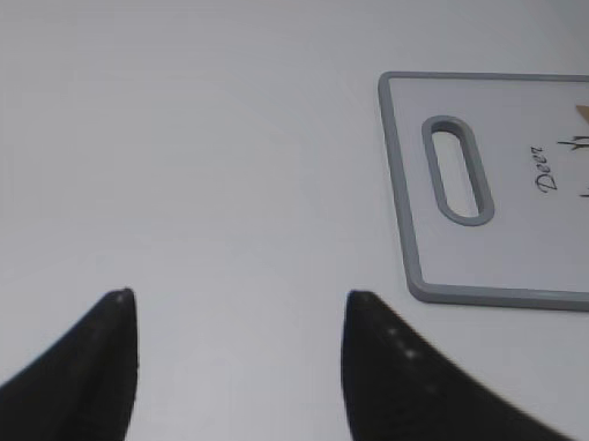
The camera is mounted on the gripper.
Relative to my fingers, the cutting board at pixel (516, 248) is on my right.
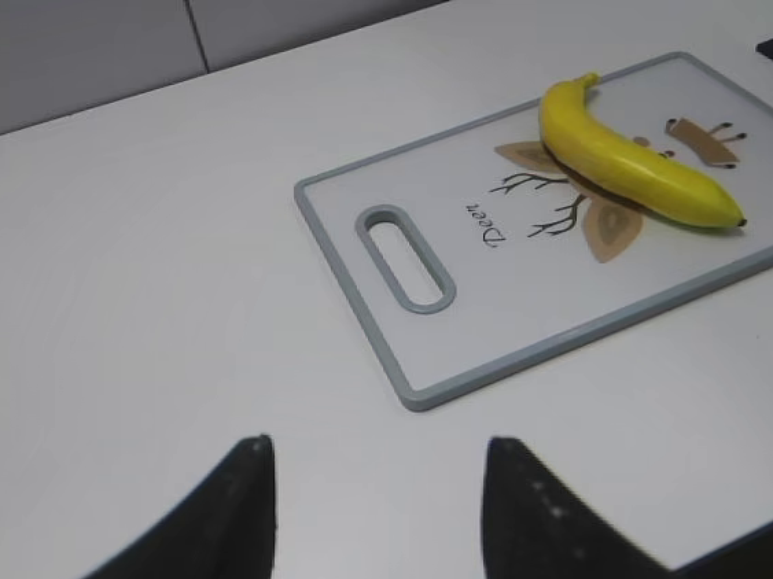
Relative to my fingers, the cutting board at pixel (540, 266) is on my right.
